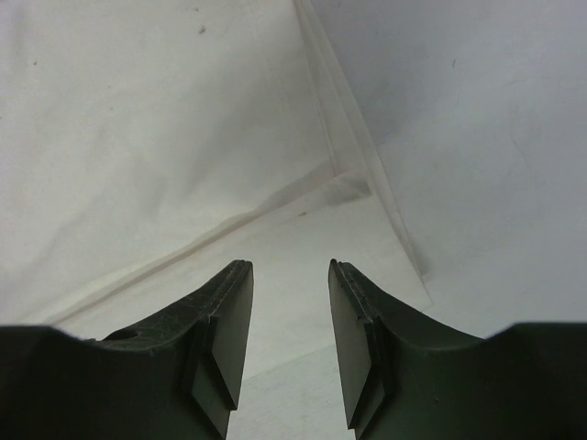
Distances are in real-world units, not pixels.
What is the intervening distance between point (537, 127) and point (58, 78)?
22.9 centimetres

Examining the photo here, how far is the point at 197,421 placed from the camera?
0.073 meters

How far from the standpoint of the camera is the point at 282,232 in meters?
0.199

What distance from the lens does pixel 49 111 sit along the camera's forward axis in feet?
0.515

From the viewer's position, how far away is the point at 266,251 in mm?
203

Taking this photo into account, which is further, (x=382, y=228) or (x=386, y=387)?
(x=382, y=228)

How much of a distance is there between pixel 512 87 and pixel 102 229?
21.8 centimetres

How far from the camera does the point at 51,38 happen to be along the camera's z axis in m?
0.145

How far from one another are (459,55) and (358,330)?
0.140 meters

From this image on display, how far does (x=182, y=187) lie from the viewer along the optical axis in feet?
0.591

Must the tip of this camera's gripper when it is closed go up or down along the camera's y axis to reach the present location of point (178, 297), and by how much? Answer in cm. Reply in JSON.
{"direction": "down", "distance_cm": 2.8}

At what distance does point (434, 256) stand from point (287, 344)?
4.34 inches

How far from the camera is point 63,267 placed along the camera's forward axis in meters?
0.195

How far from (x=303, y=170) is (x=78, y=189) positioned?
0.363 ft

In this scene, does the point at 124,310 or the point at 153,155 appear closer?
the point at 153,155

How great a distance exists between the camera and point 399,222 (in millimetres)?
204

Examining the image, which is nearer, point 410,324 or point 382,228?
point 410,324

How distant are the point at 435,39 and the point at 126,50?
0.440ft

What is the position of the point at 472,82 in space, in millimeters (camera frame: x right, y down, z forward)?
(87, -65, 171)

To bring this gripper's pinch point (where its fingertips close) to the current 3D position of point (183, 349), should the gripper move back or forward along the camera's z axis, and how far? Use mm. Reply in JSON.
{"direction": "back", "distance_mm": 86}

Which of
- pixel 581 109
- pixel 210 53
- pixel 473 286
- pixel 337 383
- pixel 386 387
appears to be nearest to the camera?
pixel 386 387

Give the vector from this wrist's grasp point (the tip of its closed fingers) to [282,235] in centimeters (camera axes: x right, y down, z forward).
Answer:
(-0.2, -1.0, 5.0)

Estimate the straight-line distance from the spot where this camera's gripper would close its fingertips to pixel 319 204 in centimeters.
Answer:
5.4

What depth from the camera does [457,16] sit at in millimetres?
156

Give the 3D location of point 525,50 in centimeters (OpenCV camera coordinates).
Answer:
(10.9, -7.8, 16.6)

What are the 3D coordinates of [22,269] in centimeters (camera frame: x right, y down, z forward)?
(-14.5, 2.8, 19.3)

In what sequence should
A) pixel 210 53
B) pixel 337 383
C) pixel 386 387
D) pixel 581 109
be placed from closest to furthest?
pixel 386 387 → pixel 210 53 → pixel 581 109 → pixel 337 383
